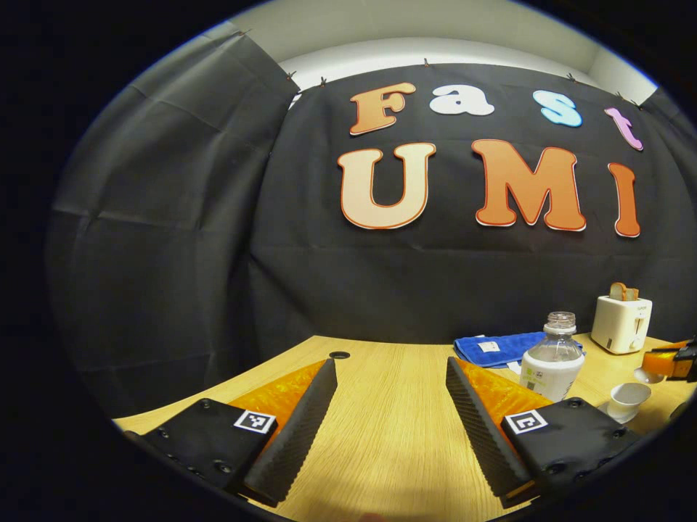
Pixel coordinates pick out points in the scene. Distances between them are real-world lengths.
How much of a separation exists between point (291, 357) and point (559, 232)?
891 millimetres

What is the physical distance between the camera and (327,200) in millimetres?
810

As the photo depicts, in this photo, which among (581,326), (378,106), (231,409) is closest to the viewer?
(231,409)

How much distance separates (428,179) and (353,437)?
76.4cm

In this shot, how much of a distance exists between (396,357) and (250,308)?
1.892 feet

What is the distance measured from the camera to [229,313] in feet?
2.371

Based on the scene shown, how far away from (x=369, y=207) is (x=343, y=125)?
0.494 meters

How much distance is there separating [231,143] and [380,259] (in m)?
0.780

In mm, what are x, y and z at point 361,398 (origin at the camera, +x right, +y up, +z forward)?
(11, -279, 350)

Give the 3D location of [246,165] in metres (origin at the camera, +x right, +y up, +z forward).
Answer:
(-0.436, 0.436, 0.819)

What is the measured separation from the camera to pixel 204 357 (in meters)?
0.585

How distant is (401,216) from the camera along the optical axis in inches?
27.39

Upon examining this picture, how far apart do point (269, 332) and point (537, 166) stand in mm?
1199

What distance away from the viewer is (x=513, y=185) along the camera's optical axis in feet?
1.793

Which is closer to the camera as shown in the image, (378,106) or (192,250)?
(192,250)

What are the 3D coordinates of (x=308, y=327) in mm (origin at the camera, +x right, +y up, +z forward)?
(-151, -271, 809)

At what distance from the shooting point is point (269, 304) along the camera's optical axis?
0.869 metres

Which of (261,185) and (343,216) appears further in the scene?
(261,185)

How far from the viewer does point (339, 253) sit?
0.770m

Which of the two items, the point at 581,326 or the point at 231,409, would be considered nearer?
the point at 231,409

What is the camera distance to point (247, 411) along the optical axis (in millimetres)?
72

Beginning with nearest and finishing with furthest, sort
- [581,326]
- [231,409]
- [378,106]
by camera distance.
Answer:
[231,409], [581,326], [378,106]

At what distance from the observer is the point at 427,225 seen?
664mm
